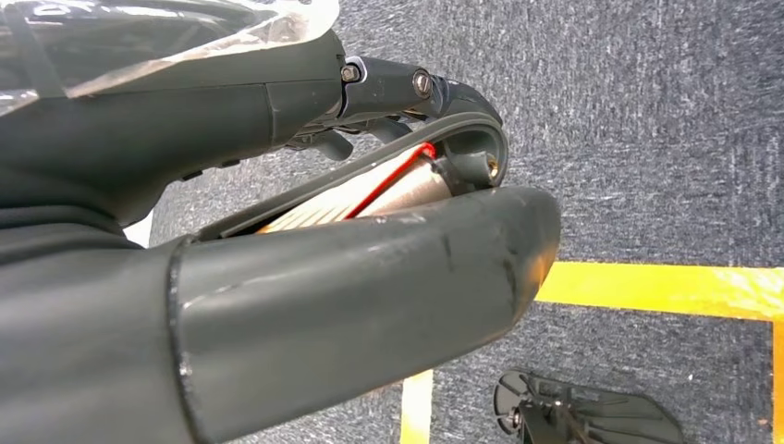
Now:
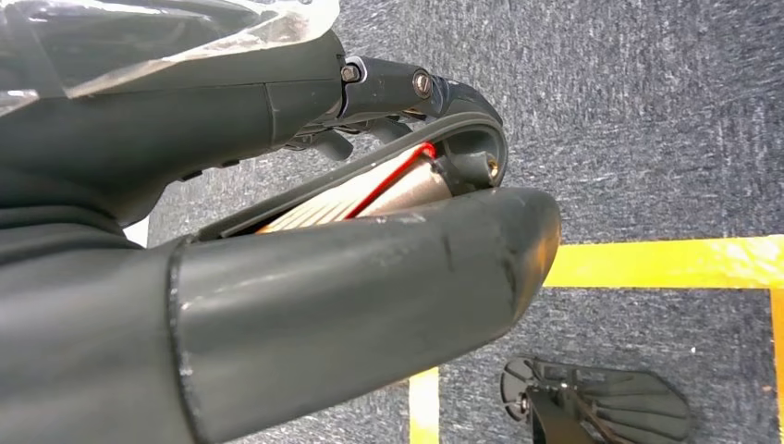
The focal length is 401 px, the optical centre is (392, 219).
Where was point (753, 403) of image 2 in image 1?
[747, 436]
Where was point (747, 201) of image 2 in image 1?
[755, 231]
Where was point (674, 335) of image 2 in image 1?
[672, 360]
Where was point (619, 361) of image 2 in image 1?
[615, 382]
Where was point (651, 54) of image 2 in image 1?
[668, 75]
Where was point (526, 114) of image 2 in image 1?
[537, 127]
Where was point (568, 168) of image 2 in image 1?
[576, 185]
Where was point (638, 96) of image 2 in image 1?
[652, 117]
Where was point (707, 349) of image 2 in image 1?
[705, 377]
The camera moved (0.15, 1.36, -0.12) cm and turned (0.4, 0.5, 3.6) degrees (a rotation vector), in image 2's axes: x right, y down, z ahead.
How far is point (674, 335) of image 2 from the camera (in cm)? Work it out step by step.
Match in image 1: (672, 360)
Lens distortion: small
With the camera's turn undone = (672, 360) rotated by (-0.4, -0.5, -3.6) degrees = (676, 345)
Disparity in y = 345 - 335 = 10 px
Pixels from centre = 345 - 219 = 126 px
Depth = (focal length × move down - pixels from centre × move ahead) / disparity = (401 × 1.36 - 126 × (-0.12)) / 10 = (545.36 - (-15.12)) / 10 = 560.48 / 10 = 56.0 cm
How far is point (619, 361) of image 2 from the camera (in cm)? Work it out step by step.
Match in image 1: (615, 382)
Lens distortion: small
With the camera's turn undone = (615, 382) rotated by (-0.4, -0.5, -3.6) degrees = (621, 370)
Disparity in y = 370 - 361 = 9 px, too small to triangulate
Estimated depth ≈ 58.9 cm
